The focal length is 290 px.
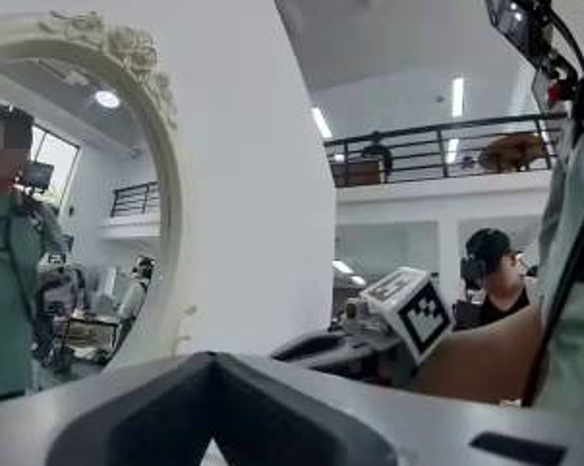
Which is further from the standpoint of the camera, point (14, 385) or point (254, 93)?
point (254, 93)

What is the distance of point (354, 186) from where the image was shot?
406.6cm

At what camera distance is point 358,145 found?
440.3 cm

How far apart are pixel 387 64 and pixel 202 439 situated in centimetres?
575.5

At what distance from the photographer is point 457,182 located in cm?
349.4

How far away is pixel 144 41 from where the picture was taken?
0.409 metres

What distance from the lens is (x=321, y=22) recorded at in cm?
467.4

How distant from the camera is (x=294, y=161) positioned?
1266 mm

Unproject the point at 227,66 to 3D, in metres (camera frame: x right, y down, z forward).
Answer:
(-0.163, -0.472, 0.738)

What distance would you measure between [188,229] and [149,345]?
0.764 ft

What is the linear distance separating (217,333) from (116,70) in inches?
23.15

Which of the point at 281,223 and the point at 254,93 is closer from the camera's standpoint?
the point at 254,93

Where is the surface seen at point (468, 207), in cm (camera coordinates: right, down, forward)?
(210.7, -26.8, 341.1)

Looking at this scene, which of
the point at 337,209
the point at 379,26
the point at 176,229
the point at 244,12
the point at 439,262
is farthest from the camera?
the point at 379,26

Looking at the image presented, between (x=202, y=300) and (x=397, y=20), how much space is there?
5.708 metres

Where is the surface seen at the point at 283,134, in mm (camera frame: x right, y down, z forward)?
(-24, -397, 1153)

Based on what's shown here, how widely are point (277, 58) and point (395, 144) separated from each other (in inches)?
133.86

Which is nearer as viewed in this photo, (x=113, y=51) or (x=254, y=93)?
(x=113, y=51)

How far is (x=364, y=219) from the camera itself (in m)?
3.773

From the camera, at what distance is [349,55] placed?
4797 mm

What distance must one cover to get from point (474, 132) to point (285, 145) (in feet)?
12.957

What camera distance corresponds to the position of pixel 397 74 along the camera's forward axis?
189.82 inches

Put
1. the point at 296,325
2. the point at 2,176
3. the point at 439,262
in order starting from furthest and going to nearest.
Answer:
the point at 439,262 → the point at 296,325 → the point at 2,176
